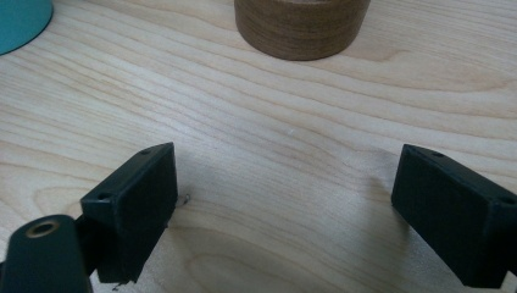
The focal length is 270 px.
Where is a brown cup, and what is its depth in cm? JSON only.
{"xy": [301, 27], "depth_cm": 11.5}
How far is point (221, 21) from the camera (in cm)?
14.8
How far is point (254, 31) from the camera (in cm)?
12.9
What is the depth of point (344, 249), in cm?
9.3
